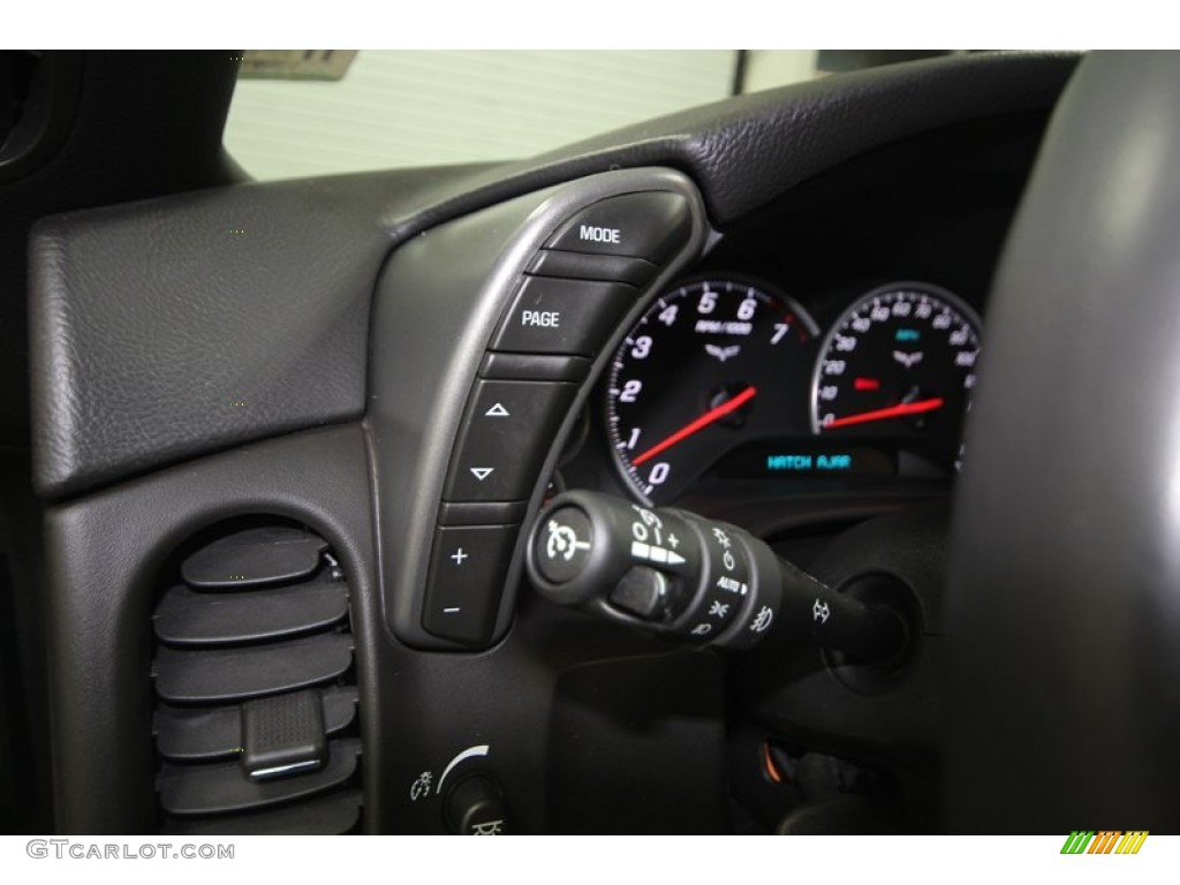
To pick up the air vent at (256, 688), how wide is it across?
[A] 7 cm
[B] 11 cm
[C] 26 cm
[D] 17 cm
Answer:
A
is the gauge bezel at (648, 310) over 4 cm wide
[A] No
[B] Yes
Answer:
B
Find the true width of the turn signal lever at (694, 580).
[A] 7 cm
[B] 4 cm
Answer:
B
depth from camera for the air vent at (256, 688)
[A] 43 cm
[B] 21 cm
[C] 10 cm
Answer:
A
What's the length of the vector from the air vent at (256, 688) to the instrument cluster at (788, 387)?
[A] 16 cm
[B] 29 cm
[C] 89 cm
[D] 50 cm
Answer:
B
